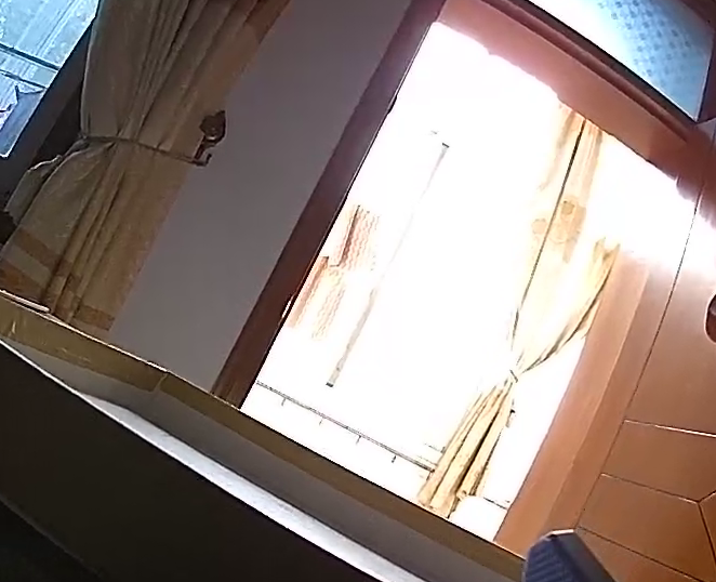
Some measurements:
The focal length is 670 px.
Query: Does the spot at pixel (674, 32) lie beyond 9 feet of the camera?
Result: nope
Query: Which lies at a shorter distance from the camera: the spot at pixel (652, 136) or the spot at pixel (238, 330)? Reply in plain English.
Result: Should be the spot at pixel (238, 330).
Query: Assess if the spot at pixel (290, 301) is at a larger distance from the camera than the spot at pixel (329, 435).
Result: nope
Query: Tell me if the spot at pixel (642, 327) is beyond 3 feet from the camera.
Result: yep
